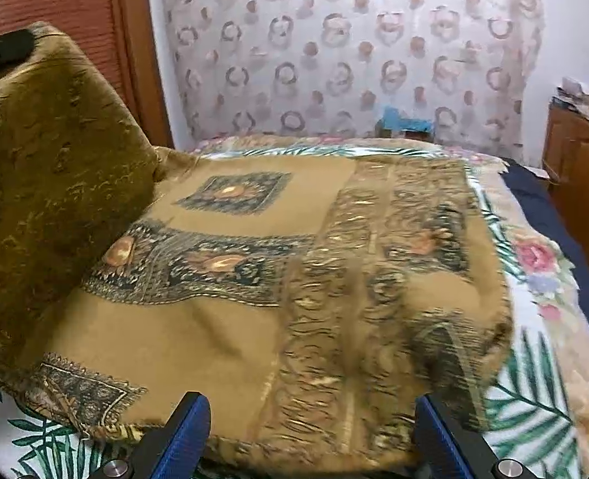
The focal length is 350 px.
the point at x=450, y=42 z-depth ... 165.8 centimetres
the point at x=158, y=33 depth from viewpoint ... 204.2 centimetres
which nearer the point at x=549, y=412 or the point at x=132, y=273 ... The point at x=549, y=412
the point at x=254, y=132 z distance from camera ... 230.0 centimetres
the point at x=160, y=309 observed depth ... 21.4 centimetres
